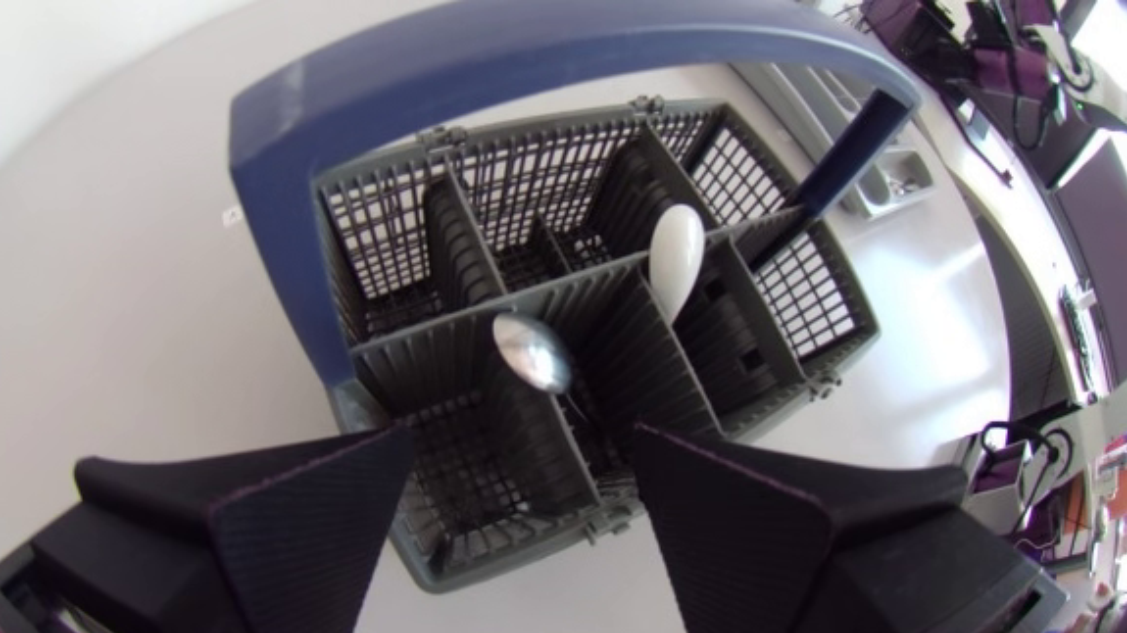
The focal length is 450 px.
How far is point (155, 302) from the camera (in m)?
0.235
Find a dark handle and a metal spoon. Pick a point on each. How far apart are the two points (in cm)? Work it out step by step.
Dark handle: at (845, 151), depth: about 14.2 cm
Metal spoon: at (538, 353), depth: about 13.9 cm
Gap in the image plane: about 15.6 cm
Depth gap = 14.2 - 13.9 = 0.3 cm
Straight-line distance = sqrt(gap in the image plane^2 + depth gap^2) = sqrt(15.6^2 + 0.3^2) = 15.6 cm
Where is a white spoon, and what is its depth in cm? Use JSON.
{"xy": [675, 249], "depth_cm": 15.2}
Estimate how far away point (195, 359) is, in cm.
22.6
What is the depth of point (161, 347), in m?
0.224
